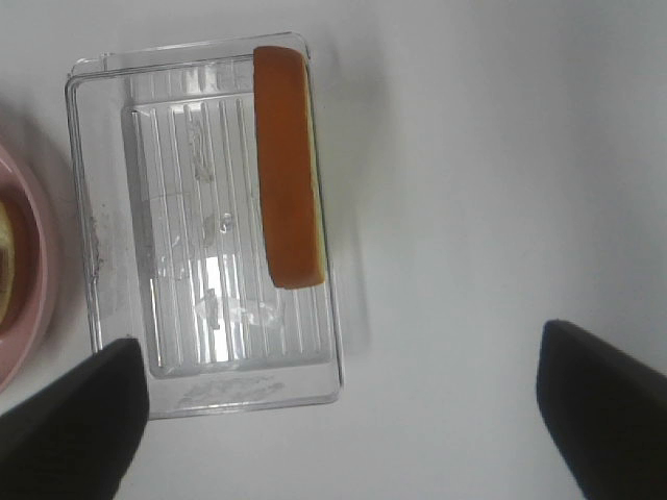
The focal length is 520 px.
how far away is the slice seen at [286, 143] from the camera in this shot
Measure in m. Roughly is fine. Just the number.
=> 0.20
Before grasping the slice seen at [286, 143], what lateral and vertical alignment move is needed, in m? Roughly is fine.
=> left: 0.02, then up: 0.03
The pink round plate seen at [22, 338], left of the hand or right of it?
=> left
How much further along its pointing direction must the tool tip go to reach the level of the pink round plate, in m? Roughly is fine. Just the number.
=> 0.18
